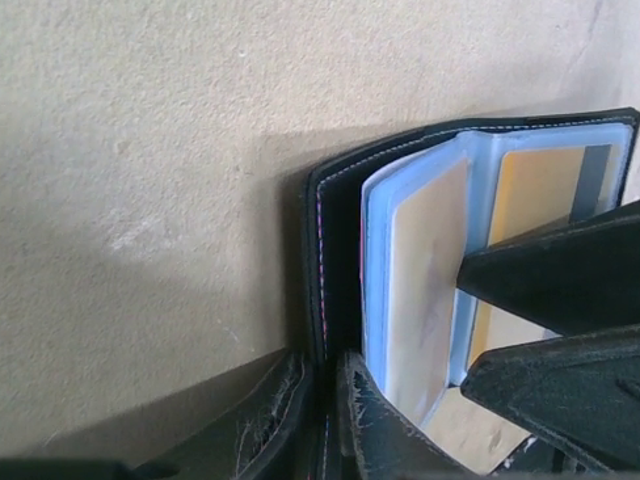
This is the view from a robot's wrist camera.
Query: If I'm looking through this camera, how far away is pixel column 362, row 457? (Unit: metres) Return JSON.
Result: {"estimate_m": 0.076}
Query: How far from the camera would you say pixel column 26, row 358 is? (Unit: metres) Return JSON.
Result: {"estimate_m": 0.100}
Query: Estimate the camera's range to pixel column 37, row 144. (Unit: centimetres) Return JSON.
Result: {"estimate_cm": 9.2}
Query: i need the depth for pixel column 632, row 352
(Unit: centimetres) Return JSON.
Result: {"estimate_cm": 12.2}
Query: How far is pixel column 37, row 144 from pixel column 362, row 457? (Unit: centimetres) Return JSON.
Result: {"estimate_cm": 7.0}
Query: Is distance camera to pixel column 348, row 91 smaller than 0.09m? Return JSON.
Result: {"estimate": false}
